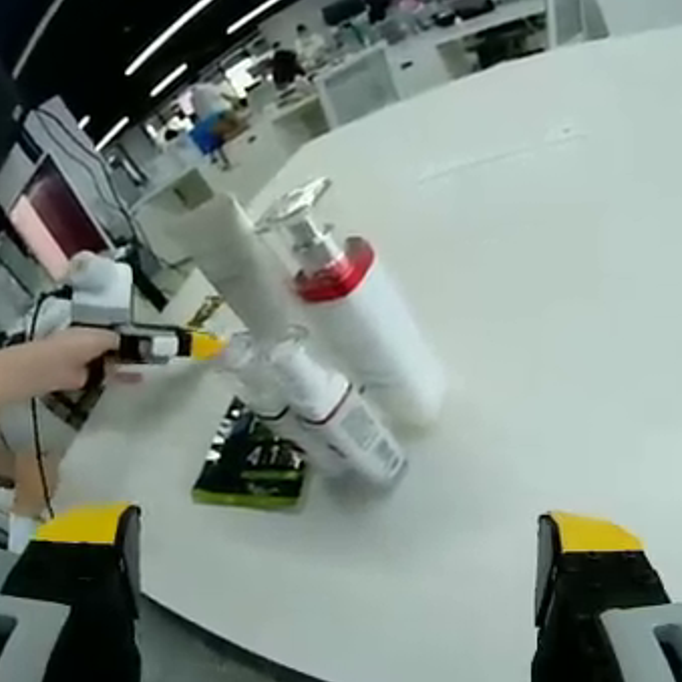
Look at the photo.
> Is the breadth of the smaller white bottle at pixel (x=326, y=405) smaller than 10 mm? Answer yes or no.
No.
